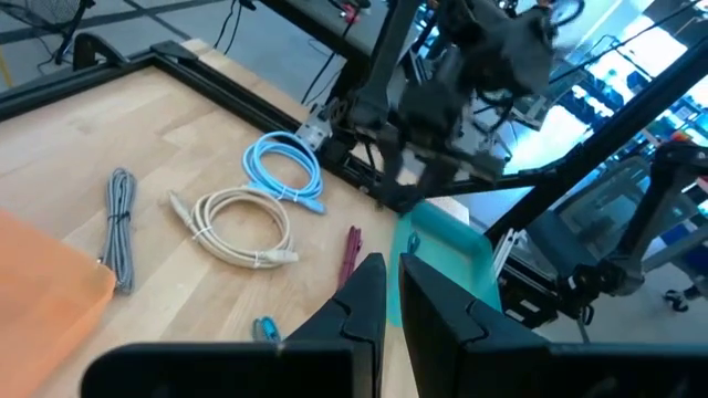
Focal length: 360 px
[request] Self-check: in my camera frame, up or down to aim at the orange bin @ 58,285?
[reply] Down
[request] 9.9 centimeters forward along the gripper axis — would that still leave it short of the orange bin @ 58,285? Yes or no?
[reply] Yes
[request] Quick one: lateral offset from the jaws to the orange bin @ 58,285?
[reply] Left by 29.5 centimeters
